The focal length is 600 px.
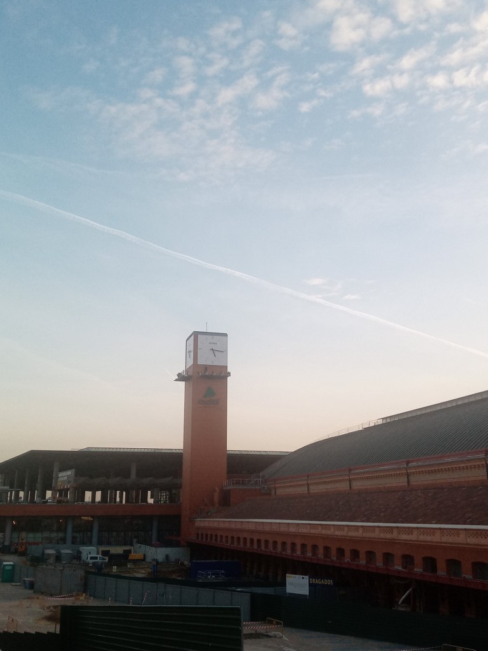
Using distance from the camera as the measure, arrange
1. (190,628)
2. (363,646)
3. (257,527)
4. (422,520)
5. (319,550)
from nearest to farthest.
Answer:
(190,628) → (363,646) → (422,520) → (319,550) → (257,527)

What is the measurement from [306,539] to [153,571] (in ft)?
82.6

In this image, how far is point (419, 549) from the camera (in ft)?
106

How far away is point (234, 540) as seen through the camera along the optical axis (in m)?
60.6

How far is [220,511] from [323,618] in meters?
44.0

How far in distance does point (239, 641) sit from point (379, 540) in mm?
25544

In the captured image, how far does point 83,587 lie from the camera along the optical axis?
46.2 metres

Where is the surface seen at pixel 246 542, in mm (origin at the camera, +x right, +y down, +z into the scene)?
(274, 20826, 57188)

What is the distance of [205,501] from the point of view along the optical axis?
79.8 m

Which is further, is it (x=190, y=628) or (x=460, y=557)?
(x=460, y=557)

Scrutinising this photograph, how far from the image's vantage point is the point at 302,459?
7688 centimetres

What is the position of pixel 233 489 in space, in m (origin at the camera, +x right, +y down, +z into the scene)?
(-1.37, 21.52, 78.06)

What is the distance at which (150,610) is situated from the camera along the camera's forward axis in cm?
1430

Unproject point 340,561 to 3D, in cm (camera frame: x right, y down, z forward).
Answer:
(644, 1569, 3959)

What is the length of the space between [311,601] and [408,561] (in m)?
5.97

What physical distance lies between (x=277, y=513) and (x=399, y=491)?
15.2m

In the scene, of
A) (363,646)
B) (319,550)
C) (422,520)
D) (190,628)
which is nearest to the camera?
(190,628)

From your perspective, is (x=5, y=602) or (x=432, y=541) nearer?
(x=432, y=541)

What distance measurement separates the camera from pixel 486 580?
28.1m

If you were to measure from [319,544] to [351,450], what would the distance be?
70.5ft

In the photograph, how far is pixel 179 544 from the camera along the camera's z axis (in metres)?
78.9

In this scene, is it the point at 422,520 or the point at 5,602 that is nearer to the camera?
the point at 422,520

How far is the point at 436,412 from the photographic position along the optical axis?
6022cm
